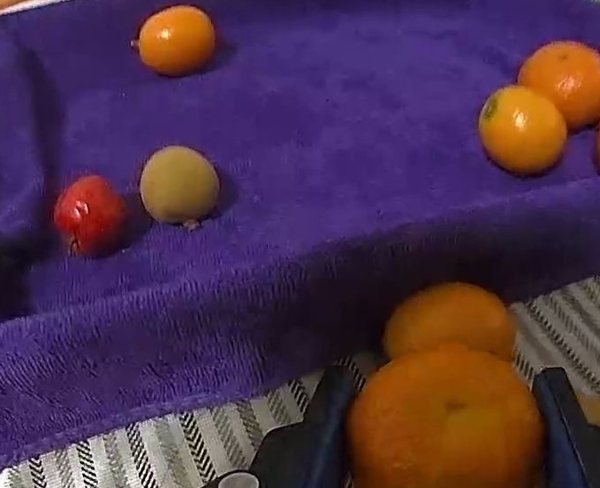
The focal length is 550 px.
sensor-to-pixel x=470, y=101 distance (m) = 0.239
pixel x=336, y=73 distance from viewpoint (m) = 0.253
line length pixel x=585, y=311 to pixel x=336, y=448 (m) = 0.110
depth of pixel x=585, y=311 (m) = 0.162
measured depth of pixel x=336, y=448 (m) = 0.098
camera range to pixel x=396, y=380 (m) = 0.103
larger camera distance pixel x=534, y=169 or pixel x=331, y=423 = pixel x=534, y=169
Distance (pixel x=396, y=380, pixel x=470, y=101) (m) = 0.175
